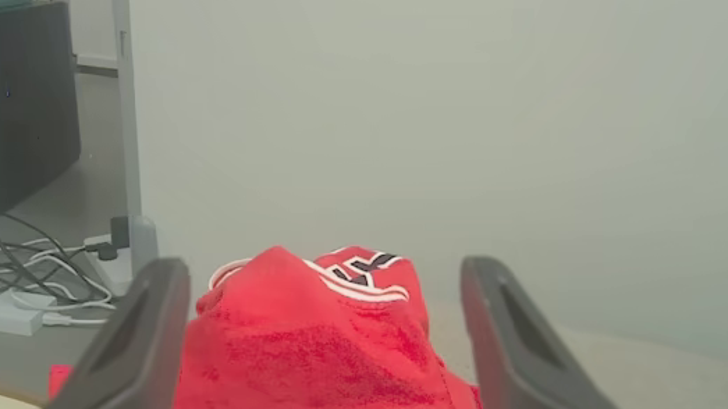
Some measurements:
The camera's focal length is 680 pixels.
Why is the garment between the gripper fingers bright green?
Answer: It is not green; it is red.
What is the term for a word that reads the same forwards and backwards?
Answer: Such a word is called a palindrome.
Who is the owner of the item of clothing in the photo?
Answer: The photo cannot show that.
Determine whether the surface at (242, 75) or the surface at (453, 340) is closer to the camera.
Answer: the surface at (453, 340)
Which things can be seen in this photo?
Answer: A red garment, two gripper fingers, a pale wall, a dark boxy object, and some cables with white power strips or adapters are in view.
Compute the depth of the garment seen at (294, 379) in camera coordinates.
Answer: approx. 24.1 centimeters
